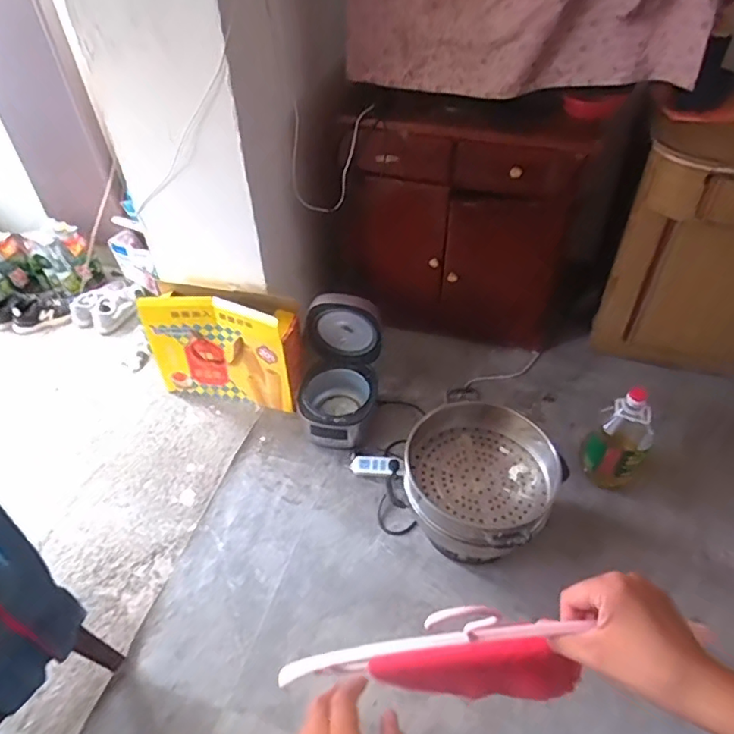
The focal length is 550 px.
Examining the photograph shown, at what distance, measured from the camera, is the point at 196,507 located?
5.288ft

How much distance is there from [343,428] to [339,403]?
0.17 m

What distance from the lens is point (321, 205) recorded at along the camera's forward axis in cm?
173.9

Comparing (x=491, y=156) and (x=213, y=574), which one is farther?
(x=491, y=156)

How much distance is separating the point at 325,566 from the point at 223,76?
124.0 centimetres

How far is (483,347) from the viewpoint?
2027 millimetres

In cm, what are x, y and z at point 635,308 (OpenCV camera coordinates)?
(89.8, -19.6, 184.9)

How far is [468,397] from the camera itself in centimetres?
149.2

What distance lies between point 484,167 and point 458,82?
0.809 feet

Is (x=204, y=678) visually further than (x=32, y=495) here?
No

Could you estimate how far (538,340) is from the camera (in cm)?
201.7

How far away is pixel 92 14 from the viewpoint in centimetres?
125.0

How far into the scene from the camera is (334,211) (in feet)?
5.76

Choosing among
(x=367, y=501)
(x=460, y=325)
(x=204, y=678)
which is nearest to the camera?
(x=204, y=678)

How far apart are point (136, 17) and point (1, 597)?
47.58 inches

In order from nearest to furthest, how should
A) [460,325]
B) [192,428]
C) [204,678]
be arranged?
[204,678], [192,428], [460,325]

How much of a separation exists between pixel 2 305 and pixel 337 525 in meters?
1.53

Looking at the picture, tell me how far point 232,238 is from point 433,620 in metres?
1.44

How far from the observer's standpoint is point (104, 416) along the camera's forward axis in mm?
1816

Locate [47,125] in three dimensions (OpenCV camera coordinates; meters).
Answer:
(-1.121, -0.847, 1.940)

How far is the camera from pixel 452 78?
1535 millimetres

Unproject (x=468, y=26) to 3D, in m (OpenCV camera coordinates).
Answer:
(0.264, -0.890, 1.445)

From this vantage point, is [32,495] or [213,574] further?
[32,495]
